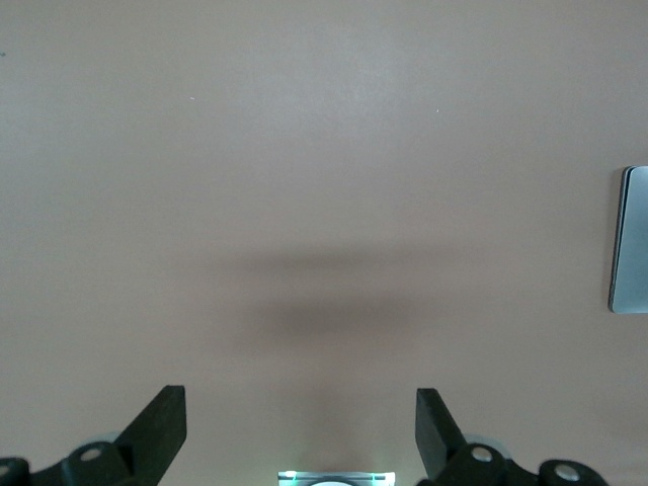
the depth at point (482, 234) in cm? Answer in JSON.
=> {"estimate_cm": 55.1}
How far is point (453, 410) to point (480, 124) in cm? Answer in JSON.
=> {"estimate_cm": 43.0}
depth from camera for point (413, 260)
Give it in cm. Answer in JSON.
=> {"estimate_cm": 56.3}
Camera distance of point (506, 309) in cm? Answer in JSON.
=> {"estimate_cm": 57.3}
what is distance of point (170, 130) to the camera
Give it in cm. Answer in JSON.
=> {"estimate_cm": 53.6}
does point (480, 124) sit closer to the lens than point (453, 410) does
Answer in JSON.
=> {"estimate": true}
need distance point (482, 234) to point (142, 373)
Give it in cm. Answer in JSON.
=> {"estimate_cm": 56.1}
